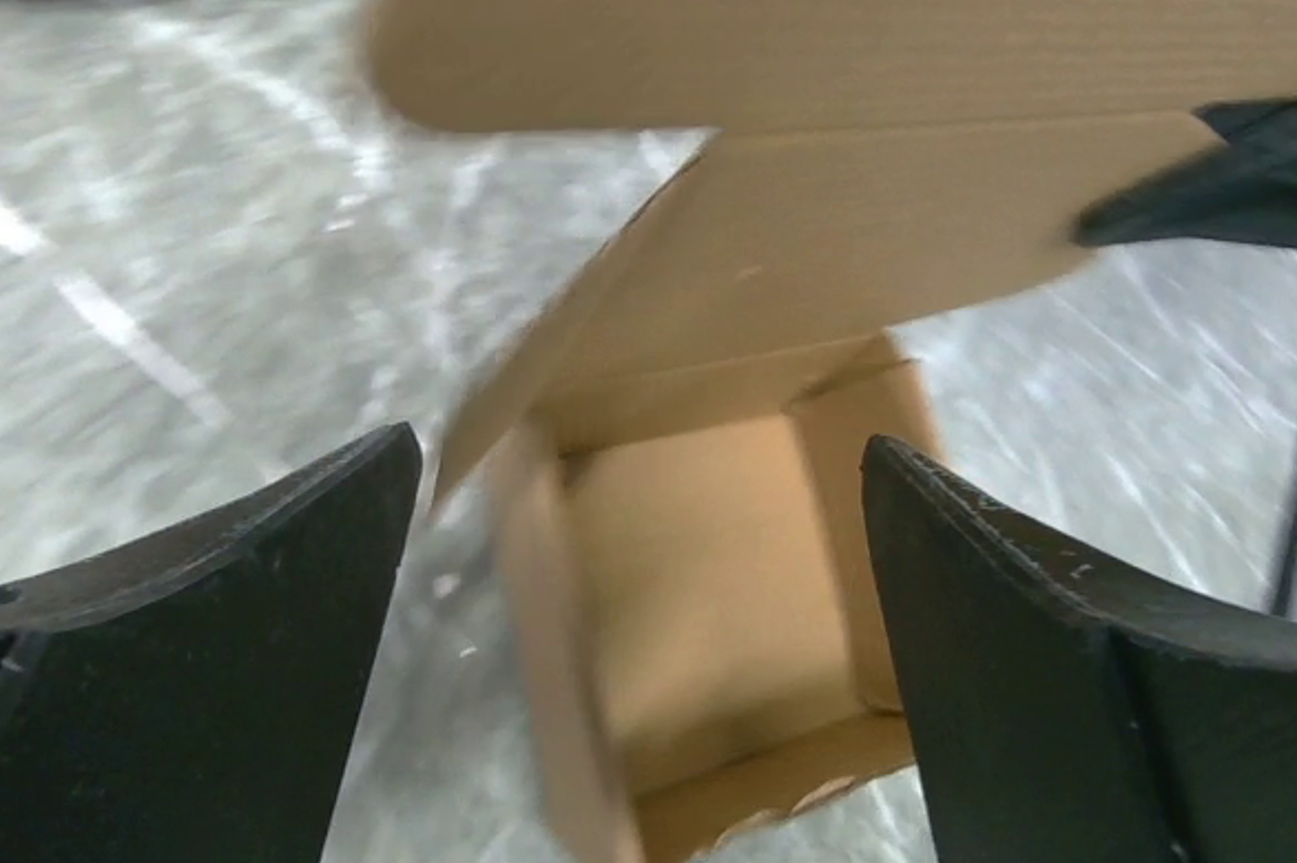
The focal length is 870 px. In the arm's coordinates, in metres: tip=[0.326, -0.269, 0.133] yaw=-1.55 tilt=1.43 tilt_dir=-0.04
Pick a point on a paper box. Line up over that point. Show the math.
Paper box: pixel (946, 29)
Spot straight below the gripper: (540, 570)
Error right in the picture ≈ 0.015 m
Error up in the picture ≈ 0.028 m
Picture right, in the arm's axes = (cos(yaw), sin(yaw)) = (cos(-1.55), sin(-1.55)) = (0.021, -1.000)
Picture up, in the arm's axes = (-sin(yaw), cos(yaw)) = (1.000, 0.021)
Move = error right * picture right + error up * picture up = 0.015 * (0.021, -1.000) + 0.028 * (1.000, 0.021) = (0.028, -0.014) m
New position = tip + move = (0.326, -0.269) + (0.028, -0.014) = (0.354, -0.283) m
Length of the move = sqrt(0.028^2 + (-0.014)^2) = 0.031 m
Already lined up (within 0.02 m)? 0.031 >= 0.02, so no
